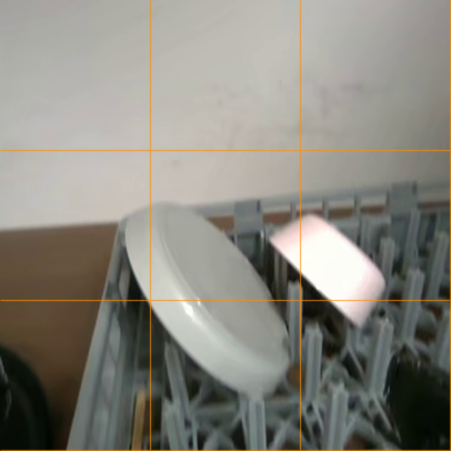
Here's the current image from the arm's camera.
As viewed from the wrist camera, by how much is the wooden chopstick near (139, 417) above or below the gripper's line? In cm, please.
22.3 cm down
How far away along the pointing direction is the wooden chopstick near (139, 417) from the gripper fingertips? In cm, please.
17.5 cm
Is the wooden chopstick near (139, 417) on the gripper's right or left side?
Left
